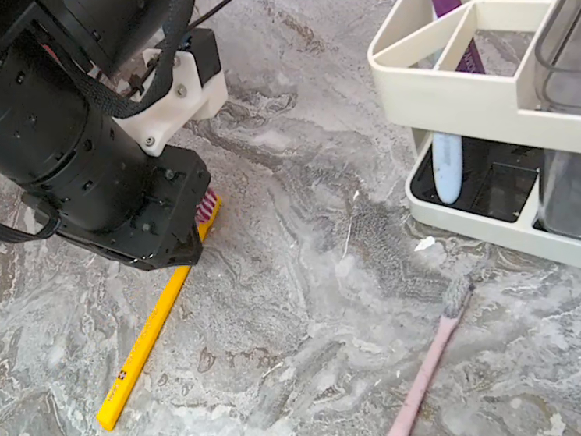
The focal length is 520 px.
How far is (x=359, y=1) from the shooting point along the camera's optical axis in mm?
500

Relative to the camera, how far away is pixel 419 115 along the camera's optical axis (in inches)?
10.49

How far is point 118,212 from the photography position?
0.925ft

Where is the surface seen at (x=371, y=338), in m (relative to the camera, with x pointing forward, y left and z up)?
(0.310, -0.047, -0.068)

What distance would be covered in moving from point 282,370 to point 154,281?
0.140m

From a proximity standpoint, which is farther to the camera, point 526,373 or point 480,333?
point 480,333

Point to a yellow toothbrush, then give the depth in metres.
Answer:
[141, 348], 0.360 metres

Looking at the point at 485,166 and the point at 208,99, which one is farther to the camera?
the point at 208,99

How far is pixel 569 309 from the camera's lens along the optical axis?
0.914ft

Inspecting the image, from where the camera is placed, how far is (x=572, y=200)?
0.267 meters

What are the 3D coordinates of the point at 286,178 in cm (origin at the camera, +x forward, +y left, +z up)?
(41.2, 0.5, 2.7)

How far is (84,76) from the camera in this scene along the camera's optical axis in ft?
0.774

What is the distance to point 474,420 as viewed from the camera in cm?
26.3

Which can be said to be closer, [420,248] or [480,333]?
[480,333]

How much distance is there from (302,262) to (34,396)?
0.233 metres

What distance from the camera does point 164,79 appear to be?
0.879ft

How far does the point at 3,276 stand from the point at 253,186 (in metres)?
0.265

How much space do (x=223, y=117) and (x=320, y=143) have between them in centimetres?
11.3
